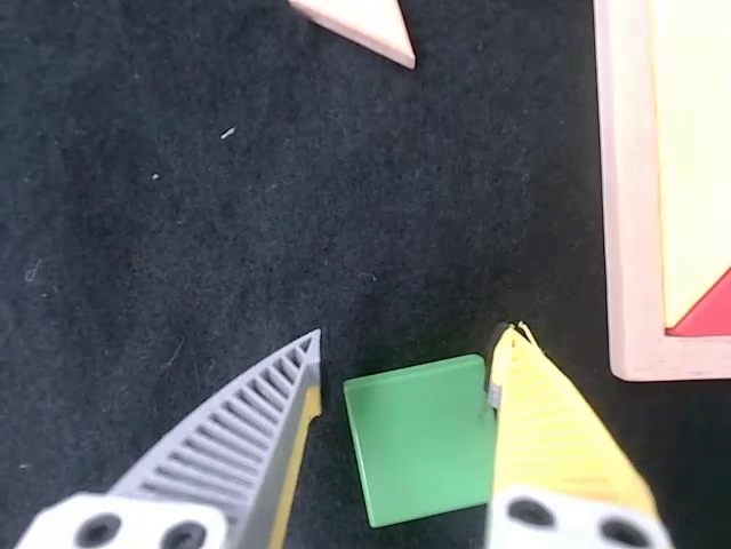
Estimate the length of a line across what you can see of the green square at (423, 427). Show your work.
Real span ≈ 3.5 cm
Edge pixels: (411, 367), (440, 512)
Apparent span = sqrt((440 - 411)^2 + (512 - 367)^2) = 148 px
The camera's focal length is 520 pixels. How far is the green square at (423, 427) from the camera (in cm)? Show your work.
Depth = focal length * real span / apparent span = 520 * 3.5 / 148 = 12.3 cm
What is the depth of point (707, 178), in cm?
12.7
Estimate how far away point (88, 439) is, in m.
0.138
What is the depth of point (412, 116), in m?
0.131
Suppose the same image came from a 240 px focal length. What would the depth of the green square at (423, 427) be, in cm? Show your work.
Depth = focal length * real span / apparent span = 240 * 3.5 / 148 = 5.7 cm
